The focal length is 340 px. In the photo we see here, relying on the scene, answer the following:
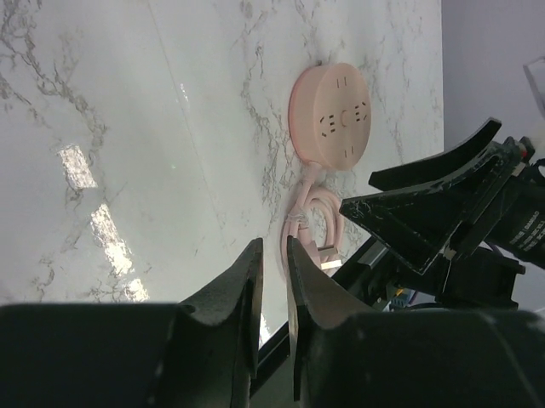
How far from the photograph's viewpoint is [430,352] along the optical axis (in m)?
0.031

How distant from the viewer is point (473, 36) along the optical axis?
0.572m

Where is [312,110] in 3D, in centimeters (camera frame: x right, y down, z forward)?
(3.0, -8.0, 28.2)

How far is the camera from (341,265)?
404 mm

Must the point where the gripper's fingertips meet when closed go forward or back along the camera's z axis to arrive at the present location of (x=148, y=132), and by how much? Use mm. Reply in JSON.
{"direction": "forward", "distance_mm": 60}

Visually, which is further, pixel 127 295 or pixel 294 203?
pixel 294 203

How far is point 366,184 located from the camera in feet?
1.384

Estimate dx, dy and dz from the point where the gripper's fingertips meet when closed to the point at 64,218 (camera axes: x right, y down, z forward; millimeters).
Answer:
(-115, -11, 32)

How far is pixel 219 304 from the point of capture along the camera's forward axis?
0.079 metres

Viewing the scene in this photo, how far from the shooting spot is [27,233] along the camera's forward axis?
6.68 inches

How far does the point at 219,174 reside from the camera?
0.254 meters

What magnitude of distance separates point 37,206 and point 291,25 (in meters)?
0.241

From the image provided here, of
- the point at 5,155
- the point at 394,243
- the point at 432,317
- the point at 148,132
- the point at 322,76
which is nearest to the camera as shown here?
the point at 432,317

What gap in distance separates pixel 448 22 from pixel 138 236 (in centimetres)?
63.8

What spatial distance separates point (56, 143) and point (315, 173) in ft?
0.688

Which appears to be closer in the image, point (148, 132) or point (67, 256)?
point (67, 256)

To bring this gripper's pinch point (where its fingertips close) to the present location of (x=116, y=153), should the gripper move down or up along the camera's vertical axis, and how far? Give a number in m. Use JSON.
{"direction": "up", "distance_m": 0.049}

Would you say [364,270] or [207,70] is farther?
[364,270]

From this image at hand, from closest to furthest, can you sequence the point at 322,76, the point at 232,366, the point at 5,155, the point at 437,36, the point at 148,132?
1. the point at 232,366
2. the point at 5,155
3. the point at 148,132
4. the point at 322,76
5. the point at 437,36

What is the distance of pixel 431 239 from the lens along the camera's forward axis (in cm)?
24.0

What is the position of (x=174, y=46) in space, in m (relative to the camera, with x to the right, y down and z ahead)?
(-0.066, -0.103, 0.215)

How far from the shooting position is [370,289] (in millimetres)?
445

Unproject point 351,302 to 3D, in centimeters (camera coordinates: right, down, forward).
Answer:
(1.8, 2.3, 8.0)

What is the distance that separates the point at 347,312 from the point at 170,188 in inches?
7.09

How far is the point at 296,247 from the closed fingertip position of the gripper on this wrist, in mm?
21

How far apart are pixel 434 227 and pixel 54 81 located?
0.822 feet

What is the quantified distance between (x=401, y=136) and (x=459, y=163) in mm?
206
